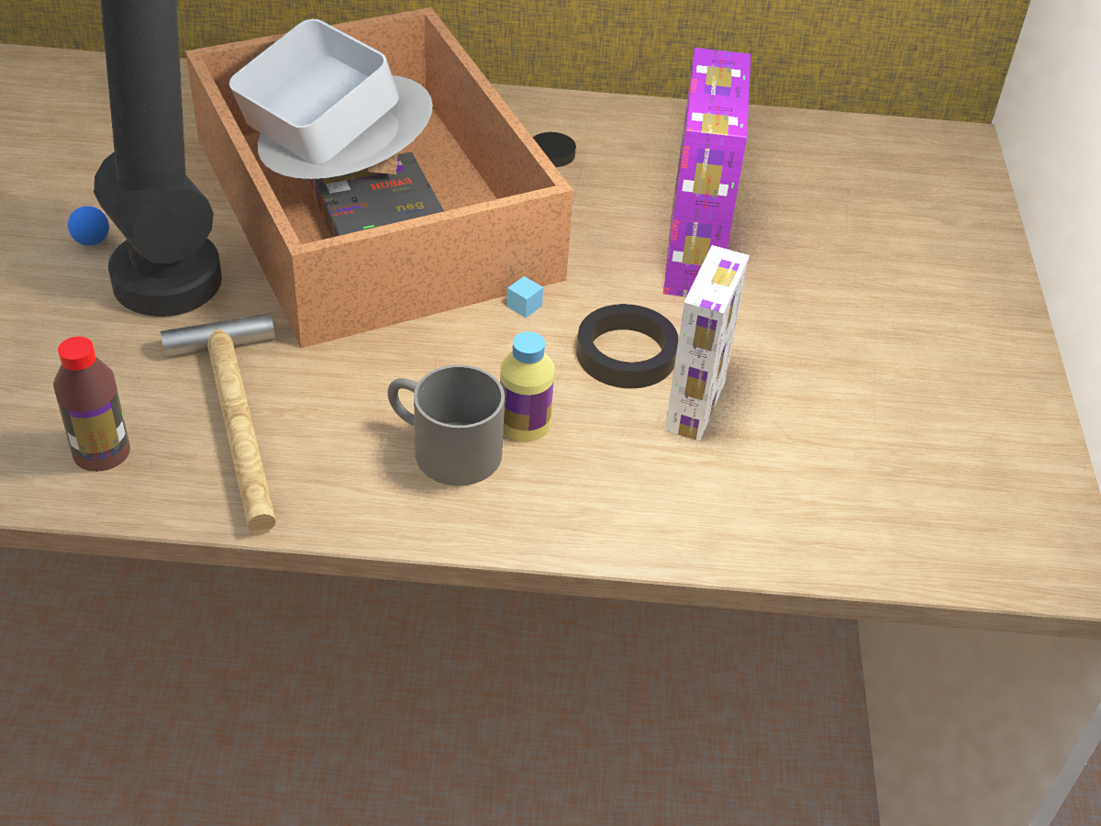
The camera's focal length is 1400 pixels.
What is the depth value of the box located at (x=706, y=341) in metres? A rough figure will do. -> 1.3
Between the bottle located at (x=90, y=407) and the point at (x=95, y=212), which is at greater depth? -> point at (x=95, y=212)
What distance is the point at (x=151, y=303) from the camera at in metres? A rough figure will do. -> 1.4
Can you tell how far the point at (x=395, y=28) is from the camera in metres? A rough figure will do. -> 1.7
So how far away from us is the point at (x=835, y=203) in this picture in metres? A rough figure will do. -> 1.7
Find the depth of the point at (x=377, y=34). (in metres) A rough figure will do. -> 1.7
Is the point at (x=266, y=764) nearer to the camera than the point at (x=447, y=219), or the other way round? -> point at (x=447, y=219)
